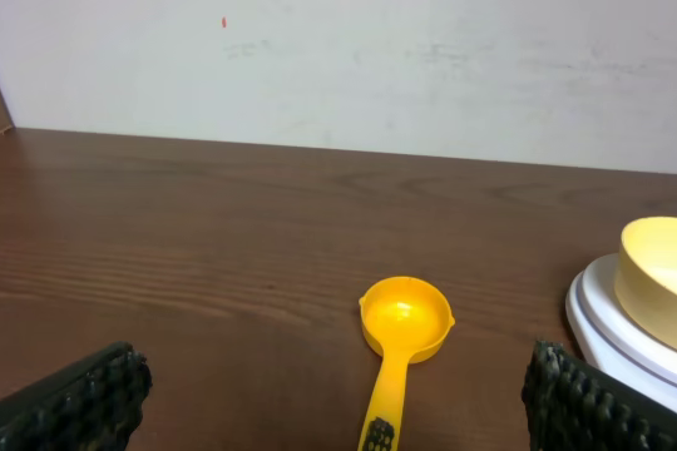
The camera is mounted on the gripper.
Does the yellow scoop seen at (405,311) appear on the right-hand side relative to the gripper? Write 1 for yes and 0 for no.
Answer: 1
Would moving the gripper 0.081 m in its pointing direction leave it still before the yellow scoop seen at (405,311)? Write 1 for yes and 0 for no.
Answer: 1
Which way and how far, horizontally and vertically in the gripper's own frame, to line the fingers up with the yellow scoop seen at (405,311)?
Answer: right by 0.051 m and down by 0.127 m
